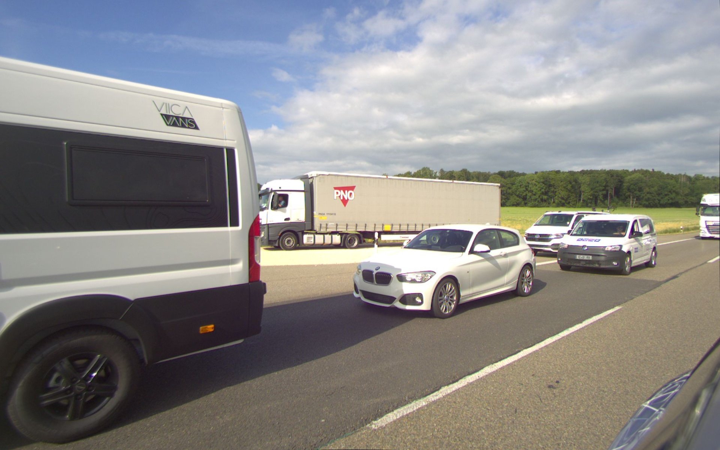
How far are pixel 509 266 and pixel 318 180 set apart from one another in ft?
46.7

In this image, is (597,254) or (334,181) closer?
(597,254)

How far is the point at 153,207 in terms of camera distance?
109 inches

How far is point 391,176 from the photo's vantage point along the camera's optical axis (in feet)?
72.2

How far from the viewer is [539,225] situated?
1644 cm

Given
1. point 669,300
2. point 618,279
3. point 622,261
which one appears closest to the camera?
point 669,300

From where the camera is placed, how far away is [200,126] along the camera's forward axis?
3069 millimetres

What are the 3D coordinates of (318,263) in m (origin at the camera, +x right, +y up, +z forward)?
(-1.32, -1.47, 13.39)

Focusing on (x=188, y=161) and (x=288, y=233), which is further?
(x=288, y=233)

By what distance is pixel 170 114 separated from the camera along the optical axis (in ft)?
9.59

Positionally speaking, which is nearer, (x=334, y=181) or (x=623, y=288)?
(x=623, y=288)

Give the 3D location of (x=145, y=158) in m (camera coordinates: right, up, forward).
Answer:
(-1.59, 0.46, 2.83)

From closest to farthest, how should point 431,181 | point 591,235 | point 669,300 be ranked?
point 669,300, point 591,235, point 431,181

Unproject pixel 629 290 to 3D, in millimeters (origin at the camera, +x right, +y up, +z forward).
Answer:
(5919, -1451, 8048)

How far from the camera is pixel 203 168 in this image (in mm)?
3061

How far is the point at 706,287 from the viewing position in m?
8.53

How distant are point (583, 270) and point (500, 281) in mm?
6307

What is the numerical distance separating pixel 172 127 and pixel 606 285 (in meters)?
9.45

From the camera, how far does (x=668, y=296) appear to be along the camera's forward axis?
7.50 meters

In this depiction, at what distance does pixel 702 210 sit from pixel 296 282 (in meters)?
40.0

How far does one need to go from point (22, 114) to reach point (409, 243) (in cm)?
603

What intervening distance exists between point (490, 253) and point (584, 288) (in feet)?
10.5

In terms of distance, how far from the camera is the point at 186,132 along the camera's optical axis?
3.02 m
